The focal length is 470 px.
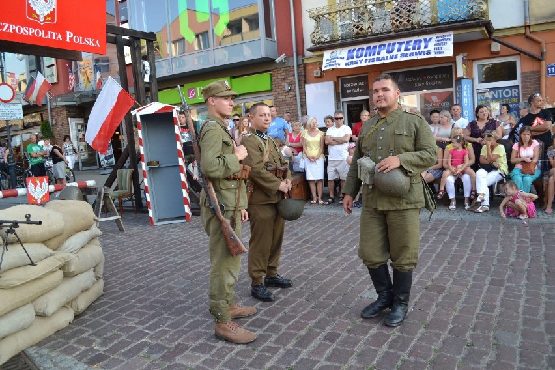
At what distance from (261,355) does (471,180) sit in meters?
6.21

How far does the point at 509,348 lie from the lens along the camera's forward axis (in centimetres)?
331

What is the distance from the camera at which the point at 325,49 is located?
1481 centimetres

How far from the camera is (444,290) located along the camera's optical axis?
178 inches

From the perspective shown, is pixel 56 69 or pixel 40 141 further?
pixel 56 69

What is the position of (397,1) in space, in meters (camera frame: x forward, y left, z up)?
(13.41, -3.46, 5.29)

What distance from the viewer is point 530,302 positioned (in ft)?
13.5

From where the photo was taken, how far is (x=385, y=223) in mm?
3926

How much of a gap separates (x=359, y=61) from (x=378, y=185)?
11153mm

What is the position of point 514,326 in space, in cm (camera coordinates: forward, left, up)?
(366, -187, -111)

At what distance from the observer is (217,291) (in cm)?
362

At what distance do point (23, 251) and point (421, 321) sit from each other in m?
3.26

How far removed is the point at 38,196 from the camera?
25.9ft

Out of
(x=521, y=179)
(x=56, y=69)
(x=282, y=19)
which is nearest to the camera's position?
(x=521, y=179)

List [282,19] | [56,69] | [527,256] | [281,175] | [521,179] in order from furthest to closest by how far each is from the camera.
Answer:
[56,69], [282,19], [521,179], [527,256], [281,175]

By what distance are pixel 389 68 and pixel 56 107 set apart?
17.7 meters

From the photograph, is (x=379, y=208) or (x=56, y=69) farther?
(x=56, y=69)

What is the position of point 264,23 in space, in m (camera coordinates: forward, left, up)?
(16.45, 0.45, 5.72)

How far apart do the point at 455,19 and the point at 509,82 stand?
2388 millimetres

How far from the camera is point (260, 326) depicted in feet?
12.9

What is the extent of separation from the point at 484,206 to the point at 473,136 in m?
1.58

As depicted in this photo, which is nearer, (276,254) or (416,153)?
(416,153)

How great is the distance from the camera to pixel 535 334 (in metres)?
3.52
